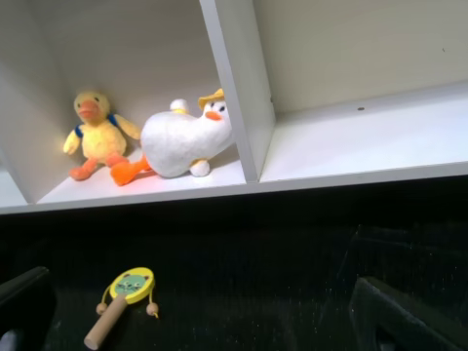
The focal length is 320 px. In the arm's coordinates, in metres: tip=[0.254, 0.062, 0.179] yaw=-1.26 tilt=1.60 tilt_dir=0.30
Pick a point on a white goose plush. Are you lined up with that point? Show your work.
White goose plush: at (183, 137)
Going straight down, the gripper lands: below the picture
Gap right in the picture ≈ -0.041 m
Gap up in the picture ≈ 0.257 m
Picture right, in the arm's axes = (cos(yaw), sin(yaw)) = (cos(-1.26), sin(-1.26)) = (0.306, -0.952)
Picture up, in the arm's axes = (-sin(yaw), cos(yaw)) = (0.952, 0.306)
Move = gap right * picture right + gap up * picture up = -0.041 * (0.306, -0.952) + 0.257 * (0.952, 0.306) = (0.232, 0.118) m
Goal = tip + move = (0.254, 0.062) + (0.232, 0.118) = (0.486, 0.180) m
Length of the move = sqrt(0.232^2 + 0.118^2) = 0.260 m
Lined up (within 0.02 m)? 0.260 >= 0.02, so no
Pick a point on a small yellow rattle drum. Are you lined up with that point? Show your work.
Small yellow rattle drum: at (132, 287)
Going straight down, the gripper lands: below the picture
Gap right in the picture ≈ -0.133 m
Gap up in the picture ≈ 0.177 m
Picture right, in the arm's axes = (cos(yaw), sin(yaw)) = (cos(-1.26), sin(-1.26)) = (0.306, -0.952)
Picture up, in the arm's axes = (-sin(yaw), cos(yaw)) = (0.952, 0.306)
Move = gap right * picture right + gap up * picture up = -0.133 * (0.306, -0.952) + 0.177 * (0.952, 0.306) = (0.128, 0.181) m
Goal = tip + move = (0.254, 0.062) + (0.128, 0.181) = (0.382, 0.243) m
Length of the move = sqrt(0.128^2 + 0.181^2) = 0.222 m
Lined up (within 0.02 m)? 0.222 >= 0.02, so no
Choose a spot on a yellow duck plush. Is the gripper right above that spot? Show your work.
Yellow duck plush: at (98, 133)
Going straight down, the gripper lands: below the picture
Gap right in the picture ≈ -0.180 m
Gap up in the picture ≈ 0.372 m
Picture right, in the arm's axes = (cos(yaw), sin(yaw)) = (cos(-1.26), sin(-1.26)) = (0.306, -0.952)
Picture up, in the arm's axes = (-sin(yaw), cos(yaw)) = (0.952, 0.306)
Move = gap right * picture right + gap up * picture up = -0.180 * (0.306, -0.952) + 0.372 * (0.952, 0.306) = (0.299, 0.285) m
Goal = tip + move = (0.254, 0.062) + (0.299, 0.285) = (0.553, 0.347) m
Length of the move = sqrt(0.299^2 + 0.285^2) = 0.413 m
Lined up (within 0.02 m)? 0.413 >= 0.02, so no
